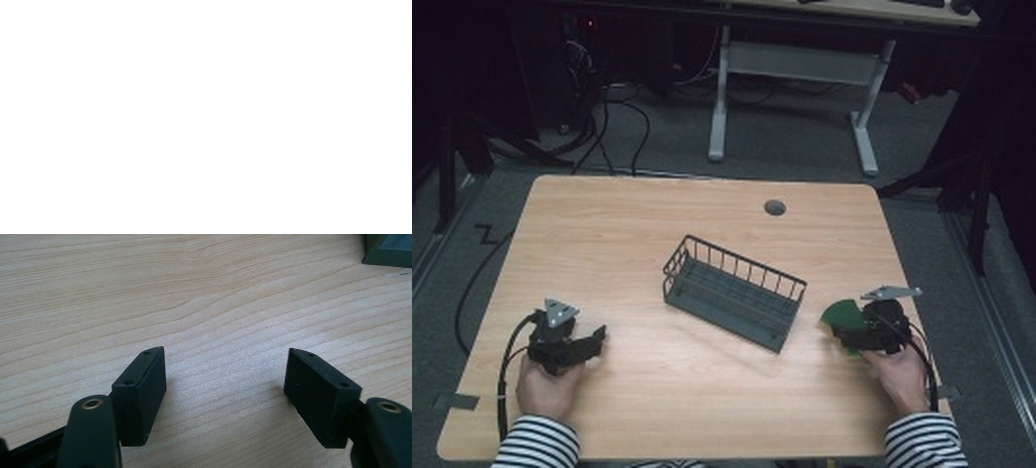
What's the distance to the basket located at x=389, y=249 from the camera position (inches)? A rough figure will do. Answer in a sentence. Answer: Its depth is about 6 inches.
What's the distance to the point at x=55, y=309 from the camera position (inches)? A rough figure will do. Answer in a sentence. Answer: Its depth is about 5 inches.
What's the distance to the point at x=383, y=259 from the camera position (inches)? A rough figure will do. Answer in a sentence. Answer: Its depth is about 6 inches.
What's the distance to the point at x=146, y=247 from the camera position (inches)? A rough figure will do. Answer in a sentence. Answer: Its depth is about 7 inches.
What's the distance to the point at x=278, y=386 from the camera position (inches)? A rough figure will do. Answer in a sentence. Answer: Its depth is about 4 inches.
What's the distance to the point at x=9, y=385 from the camera position (inches)? A rough figure will do. Answer in a sentence. Answer: Its depth is about 4 inches.
How far apart, point to point, are the point at x=9, y=385 and the basket located at x=389, y=249 (inches)? A rough figure will do. Tell me briefly. Answer: ~10 inches
Is the point at x=64, y=271 nearer than 10 inches to the camera or not? Answer: Yep
